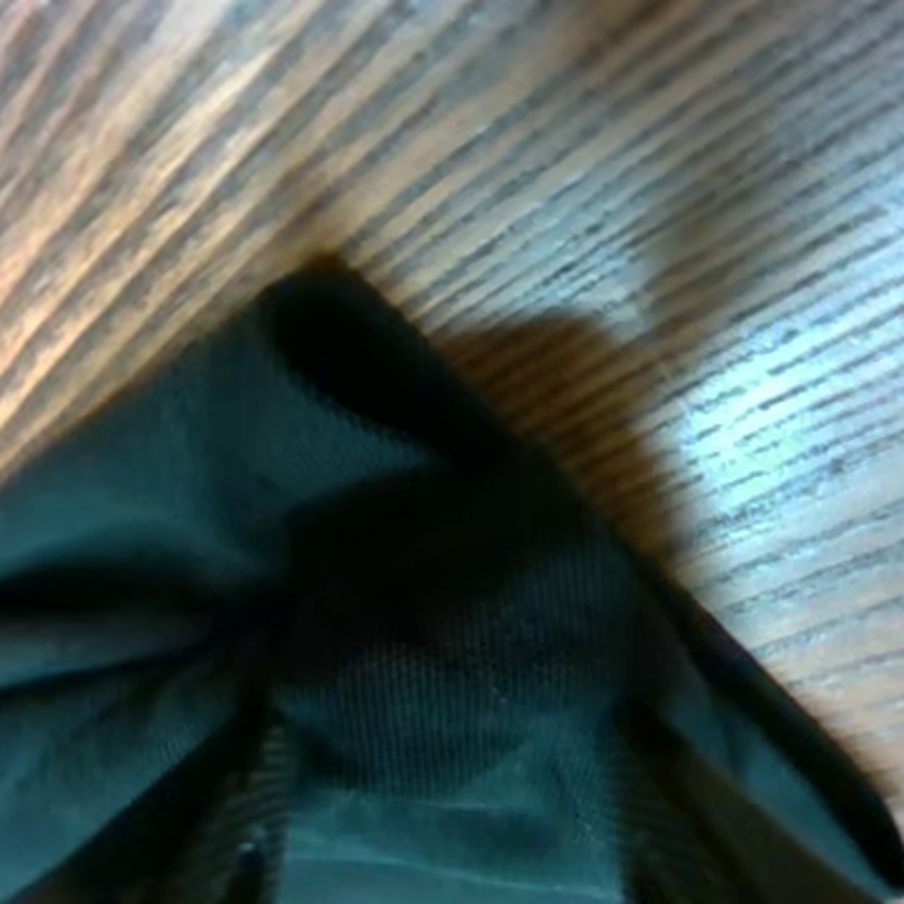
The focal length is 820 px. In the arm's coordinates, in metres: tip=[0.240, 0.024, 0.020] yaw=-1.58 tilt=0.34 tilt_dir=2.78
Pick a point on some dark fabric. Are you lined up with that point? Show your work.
Dark fabric: at (377, 641)
Going straight down, the gripper lands at: (444, 735)
Offset right in the picture ≈ -0.009 m
Offset up in the picture ≈ 0.007 m
Picture right, in the arm's axes = (cos(yaw), sin(yaw)) = (cos(-1.58), sin(-1.58)) = (-0.009, -1.000)
Picture up, in the arm's axes = (-sin(yaw), cos(yaw)) = (1.000, -0.009)
Move = offset right * picture right + offset up * picture up = -0.009 * (-0.009, -1.000) + 0.007 * (1.000, -0.009) = (0.007, 0.009) m
Target = tip + move = (0.240, 0.024) + (0.007, 0.009) = (0.247, 0.033) m
Distance to move = sqrt(0.007^2 + 0.009^2) = 0.011 m
Lined up (within 0.02 m)? 0.011 < 0.02, so yes
